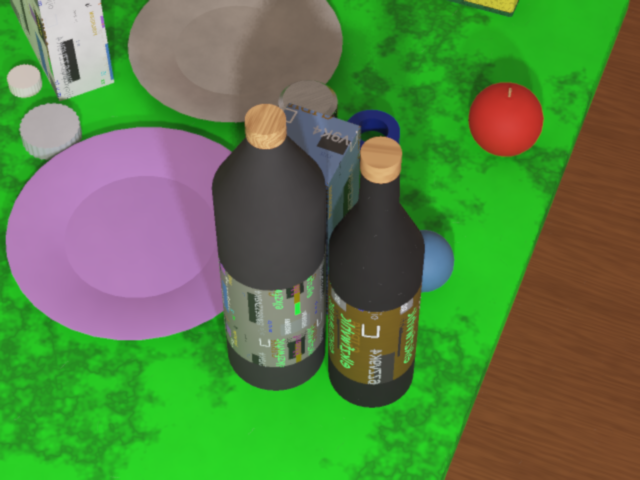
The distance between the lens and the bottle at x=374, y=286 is 3.8 feet.
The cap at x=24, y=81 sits 5.0 feet from the camera.
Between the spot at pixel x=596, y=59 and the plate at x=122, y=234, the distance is 1.7 feet.
